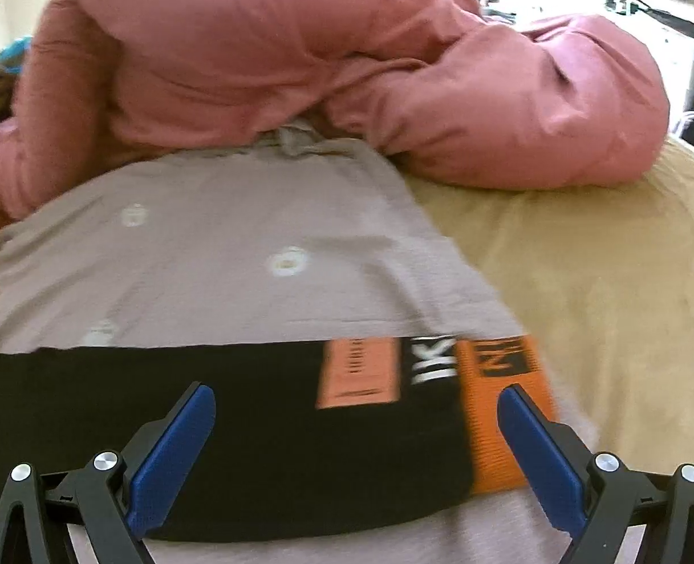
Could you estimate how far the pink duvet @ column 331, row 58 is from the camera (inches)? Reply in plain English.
Maybe 12.8 inches.
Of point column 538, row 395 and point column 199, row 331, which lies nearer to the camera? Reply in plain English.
Point column 538, row 395 is nearer.
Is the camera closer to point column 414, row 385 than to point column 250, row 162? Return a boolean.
True
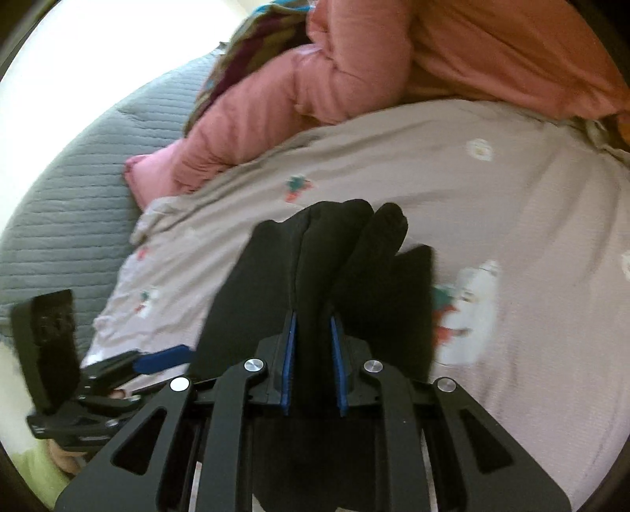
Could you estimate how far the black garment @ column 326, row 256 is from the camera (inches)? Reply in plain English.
Maybe 5.5 inches.
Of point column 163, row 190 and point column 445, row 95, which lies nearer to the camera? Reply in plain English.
Point column 445, row 95 is nearer.
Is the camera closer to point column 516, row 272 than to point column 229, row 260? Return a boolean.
True
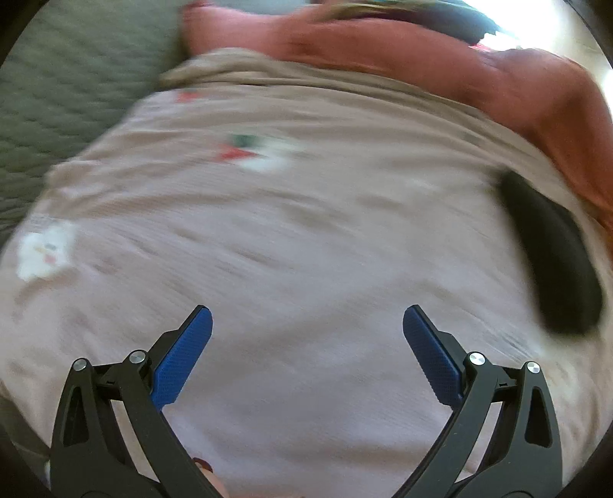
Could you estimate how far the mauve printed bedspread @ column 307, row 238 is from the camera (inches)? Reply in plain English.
Maybe 7.7 inches.
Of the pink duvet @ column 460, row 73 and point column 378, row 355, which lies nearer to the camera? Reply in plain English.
Point column 378, row 355 is nearer.
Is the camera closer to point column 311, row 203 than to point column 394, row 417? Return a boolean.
False
